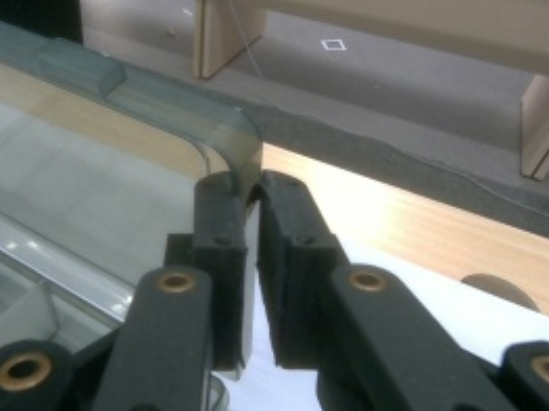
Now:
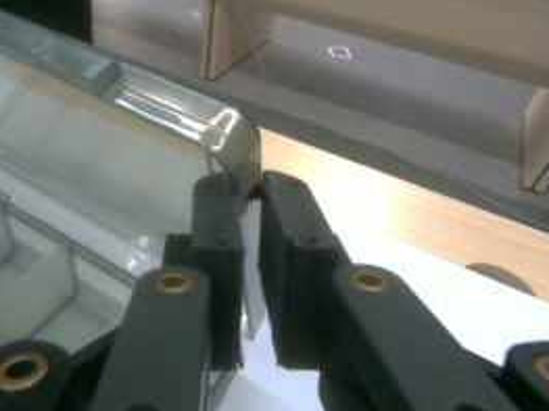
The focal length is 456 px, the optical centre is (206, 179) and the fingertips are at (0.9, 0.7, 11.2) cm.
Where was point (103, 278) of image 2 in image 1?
[83, 316]
